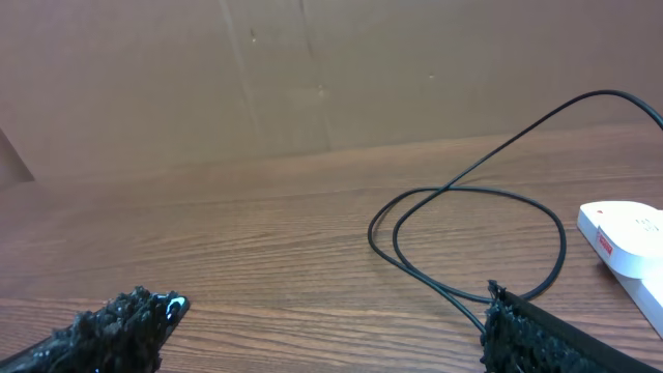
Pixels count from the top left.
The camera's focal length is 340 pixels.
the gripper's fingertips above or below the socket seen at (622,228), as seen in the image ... below
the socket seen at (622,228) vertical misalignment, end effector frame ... 71 mm down
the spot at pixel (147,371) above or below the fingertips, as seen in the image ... below
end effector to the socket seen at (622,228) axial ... 157 mm
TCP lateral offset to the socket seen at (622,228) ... 233 mm to the right
